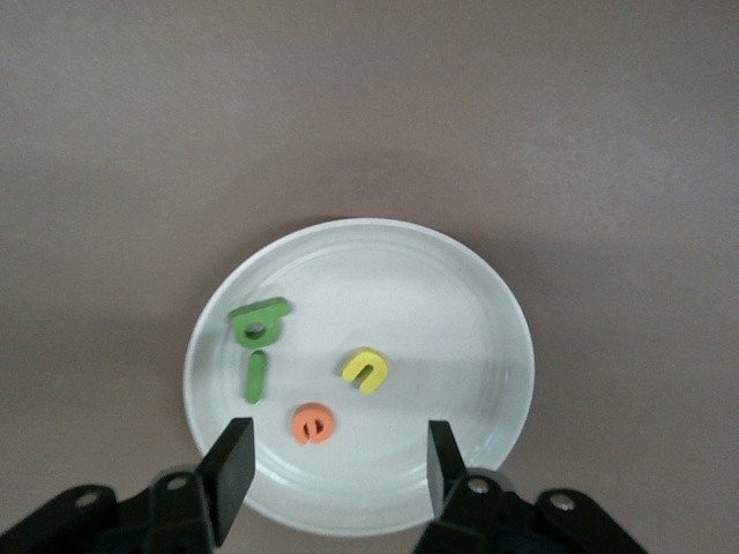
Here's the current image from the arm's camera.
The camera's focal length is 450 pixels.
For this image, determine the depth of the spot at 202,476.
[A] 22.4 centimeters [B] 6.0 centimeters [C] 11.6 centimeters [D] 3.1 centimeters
[C] 11.6 centimeters
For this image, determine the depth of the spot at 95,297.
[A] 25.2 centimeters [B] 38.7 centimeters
[A] 25.2 centimeters
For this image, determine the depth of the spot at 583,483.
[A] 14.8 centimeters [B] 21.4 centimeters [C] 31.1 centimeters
[C] 31.1 centimeters
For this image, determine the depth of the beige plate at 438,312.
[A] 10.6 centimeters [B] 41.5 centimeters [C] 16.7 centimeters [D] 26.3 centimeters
[D] 26.3 centimeters
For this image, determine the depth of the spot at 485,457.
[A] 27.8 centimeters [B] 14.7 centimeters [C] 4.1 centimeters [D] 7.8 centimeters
[A] 27.8 centimeters
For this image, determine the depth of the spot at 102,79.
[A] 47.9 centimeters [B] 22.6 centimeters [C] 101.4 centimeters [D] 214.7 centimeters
[B] 22.6 centimeters
